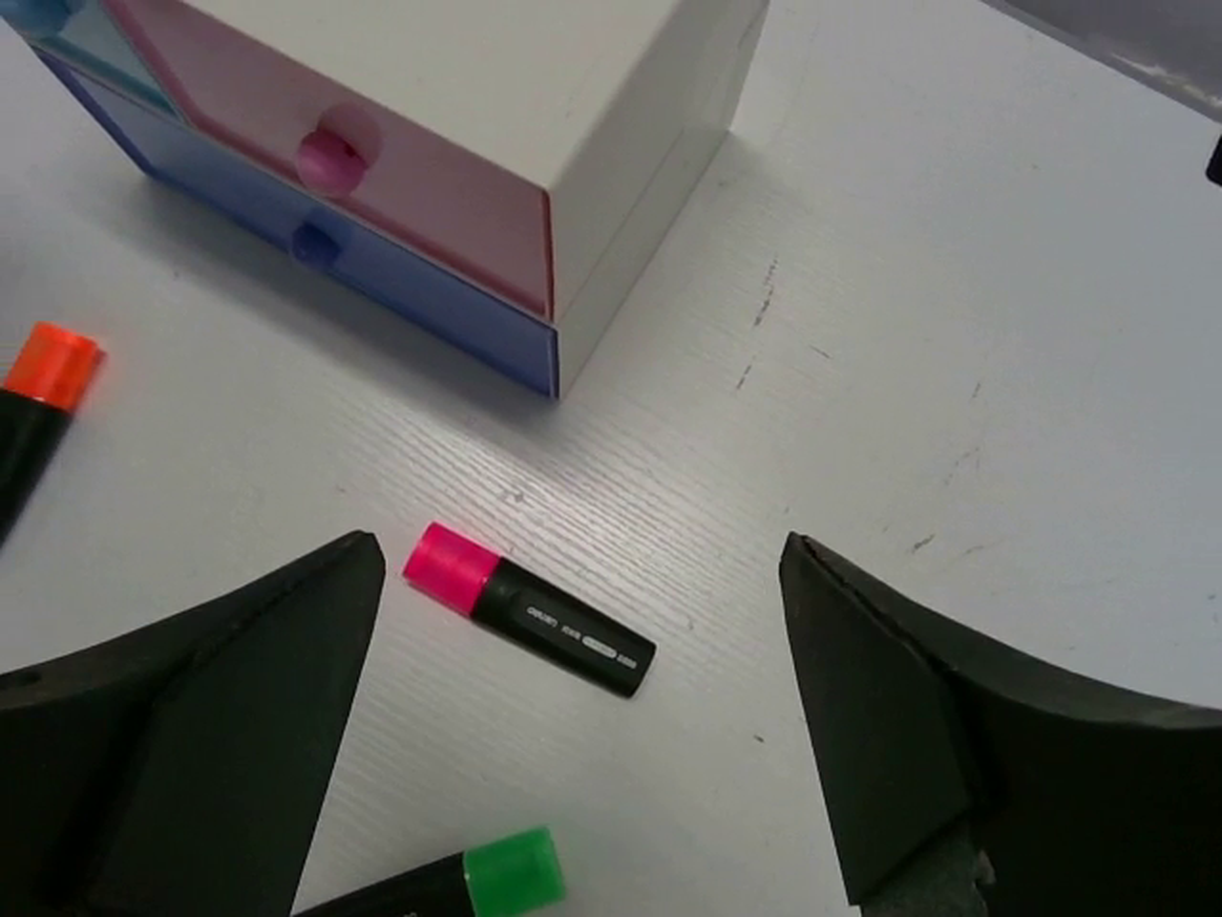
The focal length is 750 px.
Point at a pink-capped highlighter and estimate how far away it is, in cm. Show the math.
Pixel: (472, 581)
Opposite edges: (415, 551), (645, 672)
Size in pixels = sqrt((645 - 415)**2 + (672 - 551)**2) = 260 px
Actual size ~ 10.3 cm
Depth = focal length * actual size / size in pixels = 750 * 10.3 / 260 = 29.7 cm
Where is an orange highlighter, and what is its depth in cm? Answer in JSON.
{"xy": [52, 371], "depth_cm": 31.0}
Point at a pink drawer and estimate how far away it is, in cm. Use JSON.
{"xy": [422, 190], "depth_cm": 21.3}
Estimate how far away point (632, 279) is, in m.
0.338
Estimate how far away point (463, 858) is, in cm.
27.5
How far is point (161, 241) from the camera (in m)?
0.342
